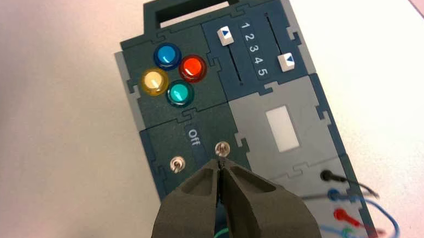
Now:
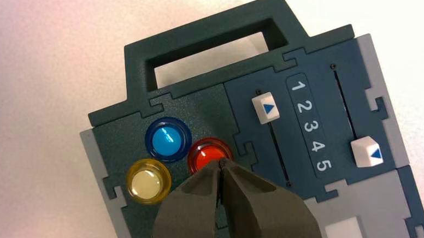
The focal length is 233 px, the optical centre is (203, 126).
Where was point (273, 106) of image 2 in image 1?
[228, 32]
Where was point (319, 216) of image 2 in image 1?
[261, 104]
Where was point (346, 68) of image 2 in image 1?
[274, 15]
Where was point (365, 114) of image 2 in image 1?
[287, 41]
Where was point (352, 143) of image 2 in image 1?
[278, 56]
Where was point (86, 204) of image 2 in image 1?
[108, 129]
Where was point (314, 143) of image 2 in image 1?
[256, 58]
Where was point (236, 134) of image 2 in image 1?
[208, 53]
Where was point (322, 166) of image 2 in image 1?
[261, 72]
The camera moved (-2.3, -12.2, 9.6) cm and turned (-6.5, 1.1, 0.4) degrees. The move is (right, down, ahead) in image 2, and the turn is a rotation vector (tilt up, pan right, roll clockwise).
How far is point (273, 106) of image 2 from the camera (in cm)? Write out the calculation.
In image 1: (228, 32)
Lens distortion: small
Without the rotation = (228, 32) rotated by (6.5, -1.1, -0.4) degrees = (224, 0)
Disparity in y = 0 - 106 = -106 px
Pixels from centre = 0 - 126 = -126 px
Depth = (focal length * move down - pixels from centre * move ahead) / disparity = (233 * (-12.2) - (-126) * 9.6) / (-106) = (-2842.6 - (-1209.6)) / (-106) = -1633 / (-106) = 15.4 cm
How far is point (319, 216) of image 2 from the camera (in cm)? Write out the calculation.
In image 1: (261, 104)
Lens distortion: small
Without the rotation = (261, 104) rotated by (6.5, -1.1, -0.4) degrees = (257, 77)
Disparity in y = 77 - 216 = -139 px
Pixels from centre = 77 - 126 = -49 px
Depth = (focal length * move down - pixels from centre * move ahead) / disparity = (233 * (-12.2) - (-49) * 9.6) / (-139) = (-2842.6 - (-470.4)) / (-139) = -2372.2 / (-139) = 17.1 cm
